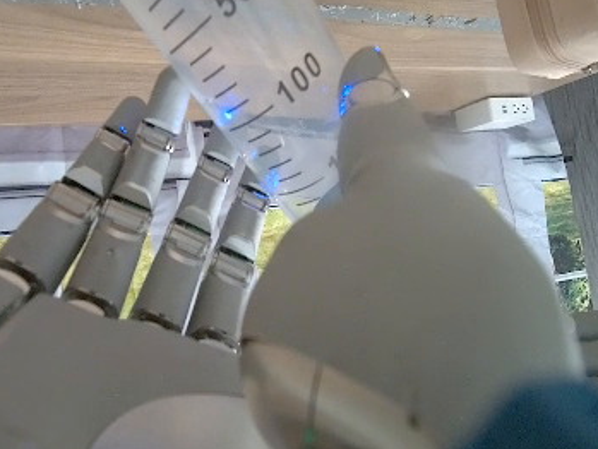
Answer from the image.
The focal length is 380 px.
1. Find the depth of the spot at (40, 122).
The spot at (40, 122) sits 42.0 cm from the camera.
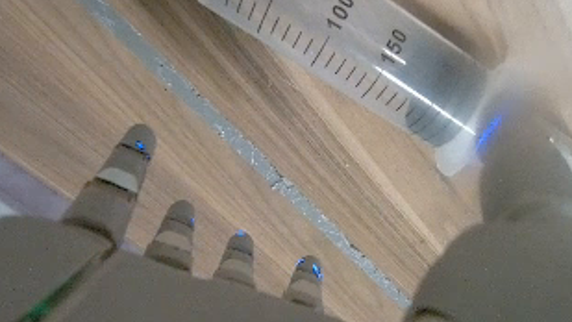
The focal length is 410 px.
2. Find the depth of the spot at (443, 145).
The spot at (443, 145) sits 22.0 cm from the camera.
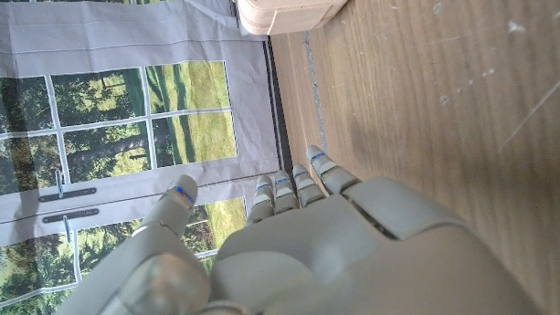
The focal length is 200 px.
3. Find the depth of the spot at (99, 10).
The spot at (99, 10) sits 49.1 cm from the camera.
